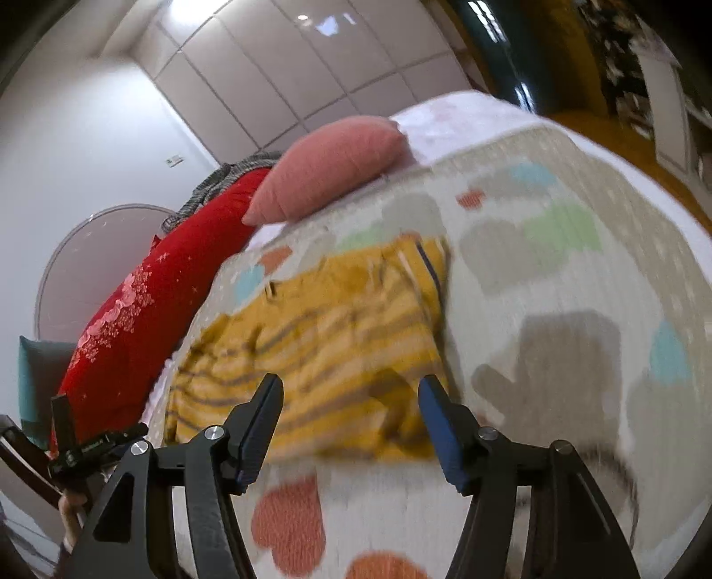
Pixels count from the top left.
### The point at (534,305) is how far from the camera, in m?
0.187 m.

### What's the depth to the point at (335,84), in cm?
149.9 cm.

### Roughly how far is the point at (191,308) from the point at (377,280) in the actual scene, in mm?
549 mm.

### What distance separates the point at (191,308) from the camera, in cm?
61.2 cm.

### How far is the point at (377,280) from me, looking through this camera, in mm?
277 mm.

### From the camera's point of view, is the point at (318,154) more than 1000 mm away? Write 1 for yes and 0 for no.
0

